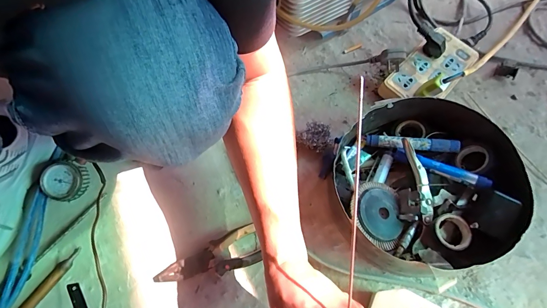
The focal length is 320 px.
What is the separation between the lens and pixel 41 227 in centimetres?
49.2

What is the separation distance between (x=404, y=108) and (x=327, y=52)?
8.44 inches

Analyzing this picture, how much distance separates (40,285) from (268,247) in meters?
0.384

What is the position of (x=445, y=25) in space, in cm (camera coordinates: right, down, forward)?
(36.0, -26.8, 65.8)

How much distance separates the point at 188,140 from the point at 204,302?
31.2 cm

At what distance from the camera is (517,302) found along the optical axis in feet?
1.396

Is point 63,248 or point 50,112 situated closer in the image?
point 50,112

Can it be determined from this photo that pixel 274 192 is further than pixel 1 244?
No

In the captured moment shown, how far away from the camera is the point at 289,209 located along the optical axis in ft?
1.170

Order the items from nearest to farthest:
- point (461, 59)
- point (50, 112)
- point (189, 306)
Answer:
point (50, 112), point (189, 306), point (461, 59)

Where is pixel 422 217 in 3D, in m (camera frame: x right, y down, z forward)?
(0.202, 0.087, 0.428)

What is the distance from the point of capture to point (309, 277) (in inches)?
12.58

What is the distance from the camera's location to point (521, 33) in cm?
63.5

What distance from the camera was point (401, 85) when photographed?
54.2cm

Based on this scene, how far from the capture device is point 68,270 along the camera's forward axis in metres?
0.480

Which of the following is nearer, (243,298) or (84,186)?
(243,298)

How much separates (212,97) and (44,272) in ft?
1.524

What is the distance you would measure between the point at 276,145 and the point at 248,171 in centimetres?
4.4

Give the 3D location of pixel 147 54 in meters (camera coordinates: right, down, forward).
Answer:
(-0.075, -0.059, 0.188)

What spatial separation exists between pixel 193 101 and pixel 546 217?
21.10 inches

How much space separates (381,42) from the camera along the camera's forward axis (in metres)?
0.637

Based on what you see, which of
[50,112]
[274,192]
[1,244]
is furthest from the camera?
[1,244]

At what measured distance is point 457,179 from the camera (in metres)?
0.442
